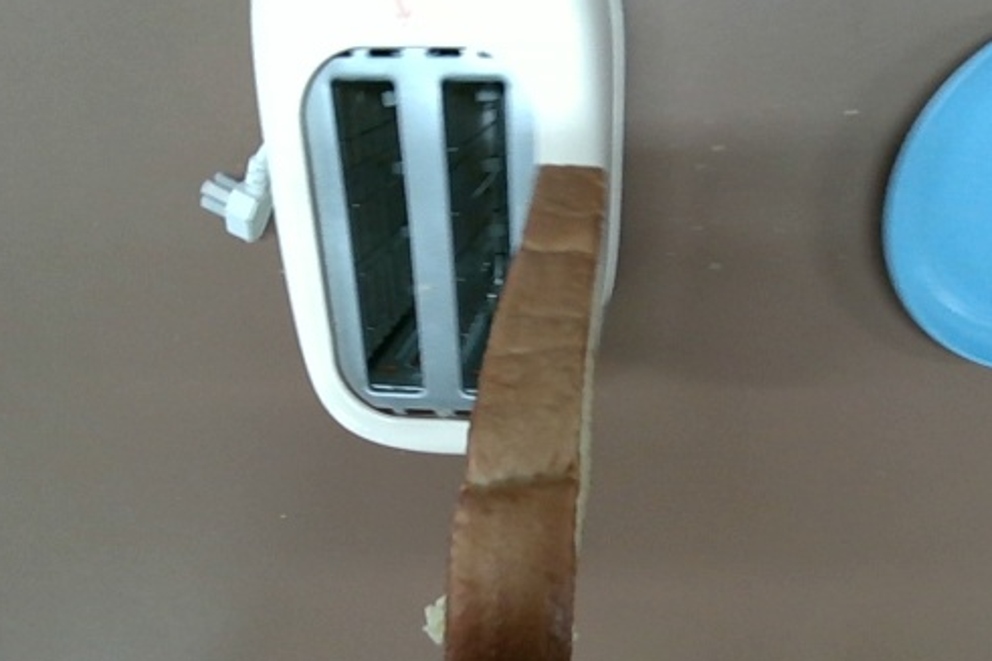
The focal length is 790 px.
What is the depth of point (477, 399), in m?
0.14
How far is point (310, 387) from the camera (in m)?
0.53
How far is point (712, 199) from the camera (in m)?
0.45
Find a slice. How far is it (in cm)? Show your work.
Location: (528, 486)
Opposite edges: (468, 463), (587, 473)
Size in pixels = sqrt((587 - 468)**2 + (473 - 463)**2) = 119 px
Actual size ~ 2.0 cm
Distance = focal length * actual size / size in pixels = 790 * 2.0 / 119 = 13.3 cm
